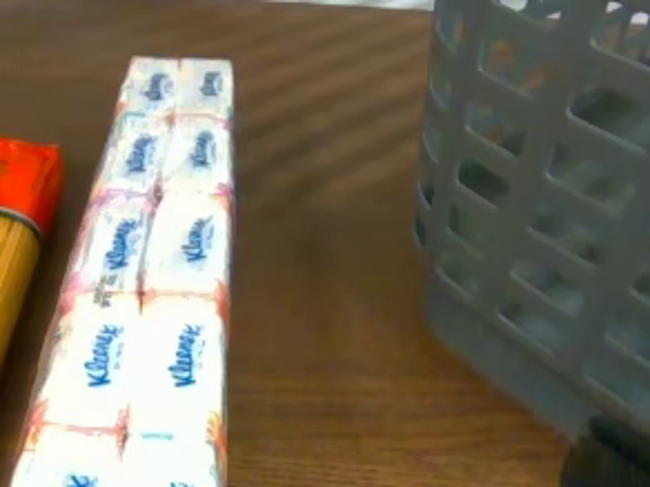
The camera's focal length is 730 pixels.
The 3D distance between the spot at pixel column 395, row 439 and the spot at pixel column 479, row 345 comes to 5.2 cm.
The spot at pixel column 586, row 187 appears at a camera distance of 23.8 cm.
Between the spot at pixel column 290, row 261 and the spot at pixel column 268, row 185, the distance is 6.2 cm.
The camera sees the spot at pixel column 290, row 43 at a depth of 53.6 cm.
The distance between the lens and the spot at pixel column 290, row 261 is 35.6 cm.
Relative to the spot at pixel column 479, row 345, the spot at pixel column 406, row 270 is further back by 5.7 cm.
